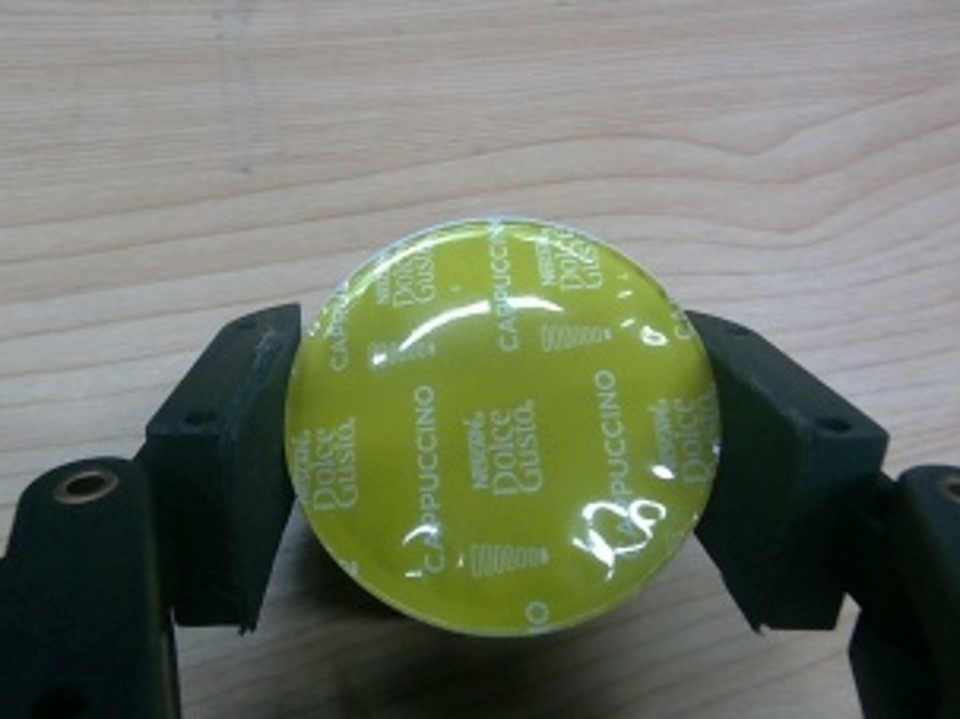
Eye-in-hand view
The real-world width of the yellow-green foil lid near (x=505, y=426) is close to 4.8 centimetres.
